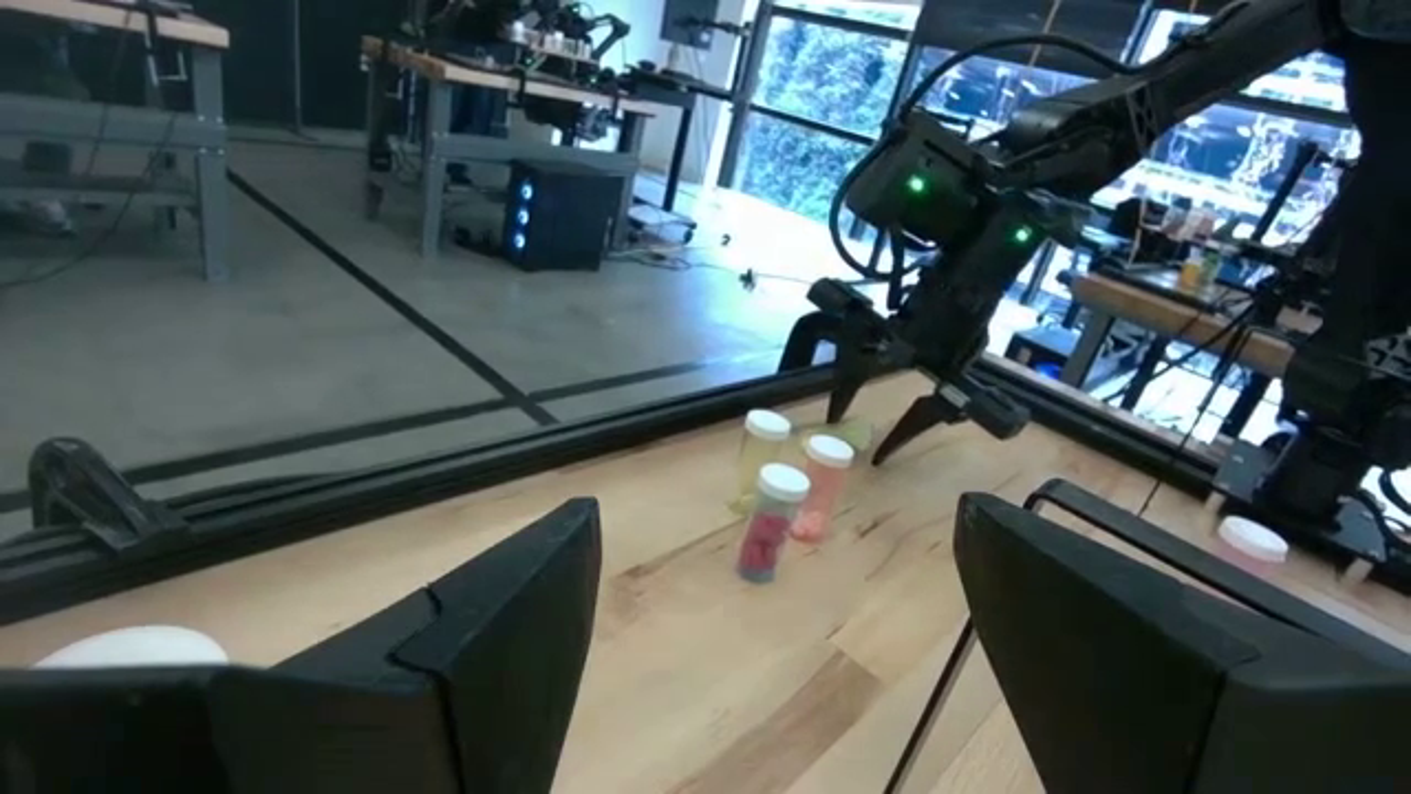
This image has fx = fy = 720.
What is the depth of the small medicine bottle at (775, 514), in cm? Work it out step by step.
True span ≈ 6.8 cm
Opposite edges: (758, 583), (788, 465)
Span in the image = sqrt((788 - 758)^2 + (583 - 465)^2) = 122 px
Distance = focal length * true span / span in the image = 720 * 6.8 / 122 = 40.1 cm
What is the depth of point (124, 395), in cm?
159.9
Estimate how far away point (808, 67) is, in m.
3.991
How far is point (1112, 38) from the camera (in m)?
3.299
